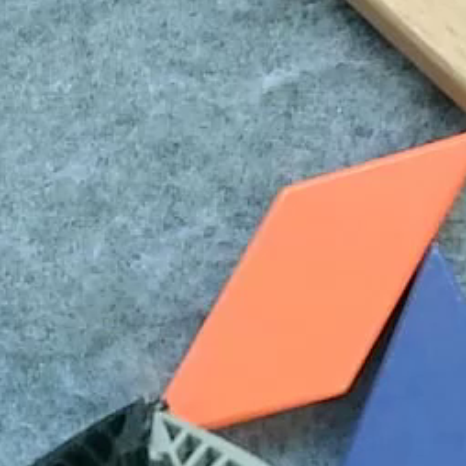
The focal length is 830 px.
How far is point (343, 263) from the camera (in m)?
0.131
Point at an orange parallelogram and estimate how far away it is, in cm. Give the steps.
Location: (327, 283)
Endpoints: (258, 231), (394, 308)
Size in the image = √((394 - 258)² + (308 - 231)²) = 156 px
Actual size ≈ 2.5 cm
Distance from the camera = focal length × actual size / size in the image = 830 × 2.5 / 156 = 13.3 cm
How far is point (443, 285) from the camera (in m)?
0.129
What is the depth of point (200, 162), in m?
0.149
